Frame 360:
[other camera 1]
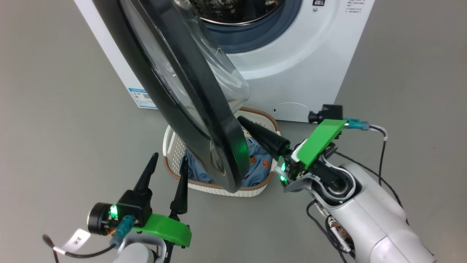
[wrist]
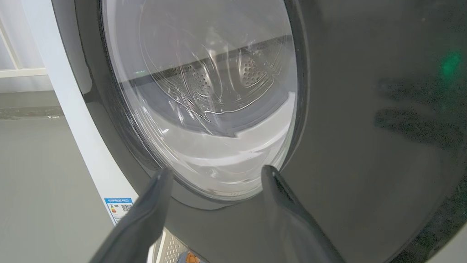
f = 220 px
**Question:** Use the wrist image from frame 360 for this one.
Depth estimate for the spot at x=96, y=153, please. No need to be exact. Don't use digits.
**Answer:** Forty-five centimetres.

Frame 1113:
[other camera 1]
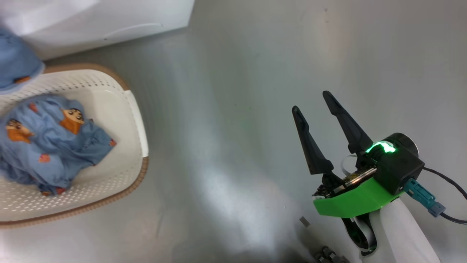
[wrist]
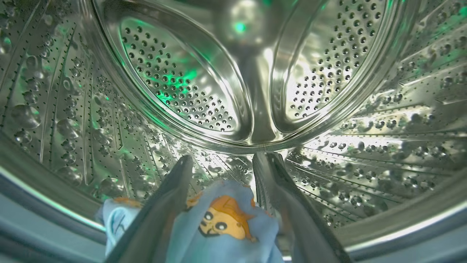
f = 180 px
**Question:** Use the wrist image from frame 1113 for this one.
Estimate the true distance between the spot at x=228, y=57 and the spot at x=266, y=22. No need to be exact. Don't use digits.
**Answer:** Seven centimetres.

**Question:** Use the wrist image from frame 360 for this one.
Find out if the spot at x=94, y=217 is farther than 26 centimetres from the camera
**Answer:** Yes.

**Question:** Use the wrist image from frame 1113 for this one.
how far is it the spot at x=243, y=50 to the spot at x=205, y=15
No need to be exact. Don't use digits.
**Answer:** Seven centimetres.

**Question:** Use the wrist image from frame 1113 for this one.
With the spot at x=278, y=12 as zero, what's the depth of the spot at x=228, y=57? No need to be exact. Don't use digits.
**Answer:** Four centimetres.

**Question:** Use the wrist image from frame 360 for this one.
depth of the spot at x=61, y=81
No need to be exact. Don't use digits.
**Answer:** Thirty-seven centimetres.

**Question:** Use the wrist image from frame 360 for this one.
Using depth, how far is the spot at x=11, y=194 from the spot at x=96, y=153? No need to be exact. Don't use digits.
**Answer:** Fifty-five centimetres.

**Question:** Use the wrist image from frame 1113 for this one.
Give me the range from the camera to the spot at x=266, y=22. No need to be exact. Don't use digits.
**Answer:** Twenty-three centimetres.

